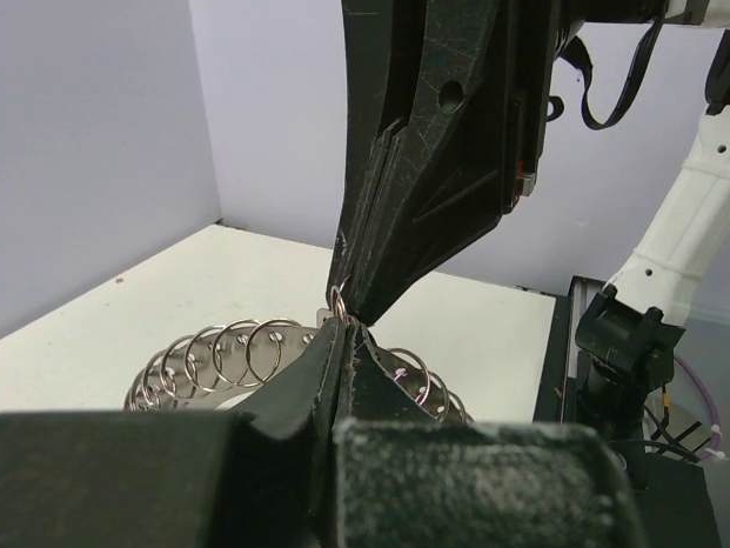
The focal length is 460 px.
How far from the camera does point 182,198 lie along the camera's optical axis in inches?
36.19

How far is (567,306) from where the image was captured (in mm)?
729

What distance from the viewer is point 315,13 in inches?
29.64

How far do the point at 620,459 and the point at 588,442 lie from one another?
52.1 centimetres

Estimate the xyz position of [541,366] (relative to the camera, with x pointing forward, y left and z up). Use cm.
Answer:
(60.3, -23.1, -12.1)

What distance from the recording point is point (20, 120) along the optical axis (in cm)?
61.2

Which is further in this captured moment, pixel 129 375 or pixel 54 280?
pixel 54 280

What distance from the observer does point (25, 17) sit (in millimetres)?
592

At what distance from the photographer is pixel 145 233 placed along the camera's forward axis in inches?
33.37

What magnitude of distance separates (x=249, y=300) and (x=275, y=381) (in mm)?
659

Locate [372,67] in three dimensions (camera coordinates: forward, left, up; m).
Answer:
(0.150, -0.002, 0.067)

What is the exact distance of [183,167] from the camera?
2.974 feet

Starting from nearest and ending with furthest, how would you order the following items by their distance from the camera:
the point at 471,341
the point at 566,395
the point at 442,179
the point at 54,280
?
the point at 442,179
the point at 566,395
the point at 471,341
the point at 54,280

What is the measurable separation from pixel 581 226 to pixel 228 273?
1.942ft

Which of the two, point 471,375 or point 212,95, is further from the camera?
point 212,95

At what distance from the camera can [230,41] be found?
0.838m

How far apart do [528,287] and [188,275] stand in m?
0.597

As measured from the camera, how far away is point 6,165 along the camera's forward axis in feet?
1.994

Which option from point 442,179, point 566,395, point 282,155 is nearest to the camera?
point 442,179

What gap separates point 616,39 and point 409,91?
0.613m

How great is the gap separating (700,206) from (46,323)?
822 mm

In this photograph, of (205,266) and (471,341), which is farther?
(205,266)

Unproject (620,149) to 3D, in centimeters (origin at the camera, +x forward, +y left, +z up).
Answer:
(66.5, -36.8, 17.9)
